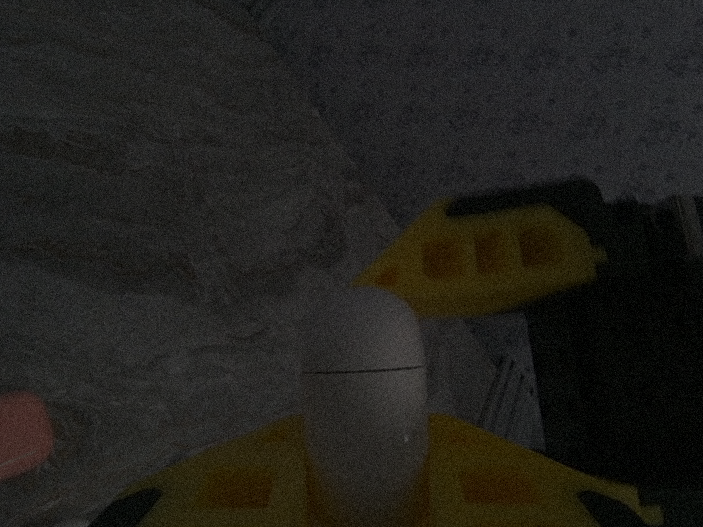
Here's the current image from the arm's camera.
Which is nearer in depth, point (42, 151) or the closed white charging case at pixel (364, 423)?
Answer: The closed white charging case at pixel (364, 423).
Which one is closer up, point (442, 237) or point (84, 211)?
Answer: Point (442, 237).
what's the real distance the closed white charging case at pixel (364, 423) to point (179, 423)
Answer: 30.8 centimeters.
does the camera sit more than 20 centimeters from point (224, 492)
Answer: No.
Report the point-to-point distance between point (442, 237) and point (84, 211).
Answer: 34.2 centimeters.
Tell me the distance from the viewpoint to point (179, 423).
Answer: 33.3 centimeters.
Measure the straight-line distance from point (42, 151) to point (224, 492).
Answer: 39.0 centimeters.
